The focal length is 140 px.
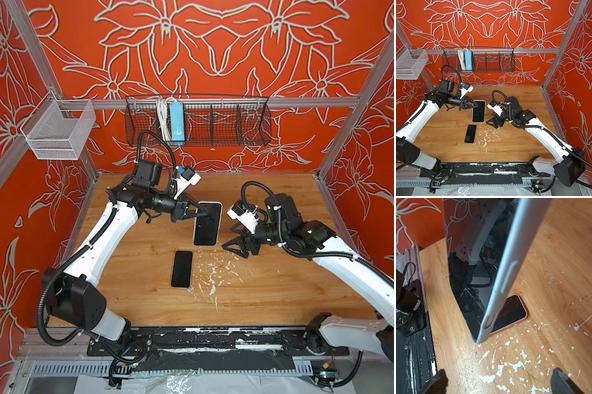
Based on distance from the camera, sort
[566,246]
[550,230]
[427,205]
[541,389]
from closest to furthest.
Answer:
[541,389] < [566,246] < [550,230] < [427,205]

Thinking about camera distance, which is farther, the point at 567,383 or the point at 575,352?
the point at 575,352

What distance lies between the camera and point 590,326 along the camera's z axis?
298mm

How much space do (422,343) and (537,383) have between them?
32.2 cm

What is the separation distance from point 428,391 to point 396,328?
1.503 feet

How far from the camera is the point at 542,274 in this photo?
0.394 meters

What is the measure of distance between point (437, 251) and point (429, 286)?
6.63 inches

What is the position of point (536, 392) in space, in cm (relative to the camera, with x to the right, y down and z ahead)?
(8.8, 18.3, 27.2)

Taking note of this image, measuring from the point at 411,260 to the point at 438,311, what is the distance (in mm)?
312

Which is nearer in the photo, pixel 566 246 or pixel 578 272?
pixel 578 272

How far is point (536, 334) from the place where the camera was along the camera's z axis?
323 millimetres

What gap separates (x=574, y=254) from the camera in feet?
1.296

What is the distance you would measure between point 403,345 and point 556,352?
0.423 metres

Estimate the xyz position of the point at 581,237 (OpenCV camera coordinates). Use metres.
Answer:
(0.273, -0.171, 0.417)

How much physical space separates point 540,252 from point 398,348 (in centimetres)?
51.2

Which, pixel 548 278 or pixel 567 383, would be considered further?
pixel 548 278

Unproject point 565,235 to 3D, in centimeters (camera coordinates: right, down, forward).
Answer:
(23.5, -18.4, 43.7)

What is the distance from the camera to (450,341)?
0.379 m

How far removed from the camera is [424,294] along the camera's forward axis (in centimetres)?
49.3

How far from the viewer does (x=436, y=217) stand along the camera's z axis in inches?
23.86

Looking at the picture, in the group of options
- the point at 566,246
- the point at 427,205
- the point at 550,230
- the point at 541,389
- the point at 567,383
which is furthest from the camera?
the point at 427,205

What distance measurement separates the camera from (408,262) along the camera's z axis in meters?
0.595

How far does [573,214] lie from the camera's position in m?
0.471
